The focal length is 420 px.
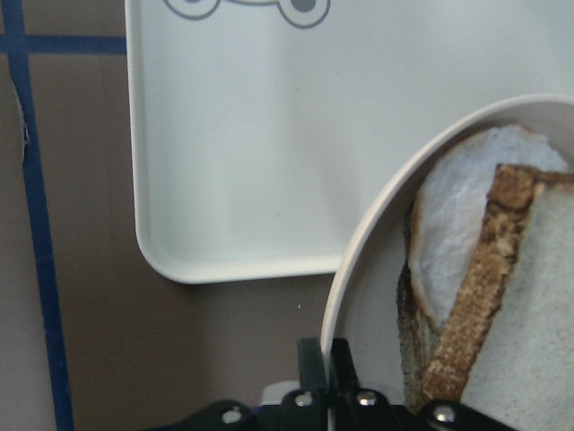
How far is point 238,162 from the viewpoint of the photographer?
0.264 metres

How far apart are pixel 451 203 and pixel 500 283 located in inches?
1.32

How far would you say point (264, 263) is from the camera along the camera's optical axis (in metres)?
0.273

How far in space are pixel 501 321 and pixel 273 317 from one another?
15.9cm

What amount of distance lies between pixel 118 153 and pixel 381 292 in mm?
171

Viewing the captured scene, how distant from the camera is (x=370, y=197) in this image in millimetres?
291

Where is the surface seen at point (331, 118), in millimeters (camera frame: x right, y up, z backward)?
(28, 66, -277)

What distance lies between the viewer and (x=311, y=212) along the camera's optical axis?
28.0 centimetres

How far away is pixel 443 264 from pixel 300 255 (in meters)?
0.133

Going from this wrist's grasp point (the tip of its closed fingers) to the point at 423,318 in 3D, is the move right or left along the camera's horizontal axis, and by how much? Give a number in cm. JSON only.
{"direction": "right", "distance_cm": 4.1}

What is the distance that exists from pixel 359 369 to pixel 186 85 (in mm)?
186

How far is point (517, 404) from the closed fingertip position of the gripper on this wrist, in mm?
87

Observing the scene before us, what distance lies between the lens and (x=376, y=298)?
17.9cm

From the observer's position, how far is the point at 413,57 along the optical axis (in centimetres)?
28.7

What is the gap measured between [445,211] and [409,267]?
0.087 ft

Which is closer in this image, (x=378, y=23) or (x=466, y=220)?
(x=466, y=220)

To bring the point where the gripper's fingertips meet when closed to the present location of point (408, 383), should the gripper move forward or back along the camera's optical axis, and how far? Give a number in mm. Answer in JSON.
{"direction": "forward", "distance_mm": 22}

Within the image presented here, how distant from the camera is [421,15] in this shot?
0.285m

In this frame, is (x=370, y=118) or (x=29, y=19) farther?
(x=370, y=118)

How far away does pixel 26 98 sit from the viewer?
0.231 meters

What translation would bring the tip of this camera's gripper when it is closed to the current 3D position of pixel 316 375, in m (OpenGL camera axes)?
(-0.004, 0.008, 0.031)

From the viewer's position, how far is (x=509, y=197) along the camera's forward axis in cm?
15.1

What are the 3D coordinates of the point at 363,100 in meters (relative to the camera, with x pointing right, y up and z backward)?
(0.050, 0.079, -0.281)

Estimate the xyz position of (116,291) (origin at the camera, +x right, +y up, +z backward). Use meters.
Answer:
(-0.106, -0.045, -0.255)

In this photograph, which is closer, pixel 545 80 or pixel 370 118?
pixel 370 118

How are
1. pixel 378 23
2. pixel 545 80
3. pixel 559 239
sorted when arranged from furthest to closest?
pixel 545 80 → pixel 378 23 → pixel 559 239

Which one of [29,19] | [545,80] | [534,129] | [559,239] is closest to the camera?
[559,239]
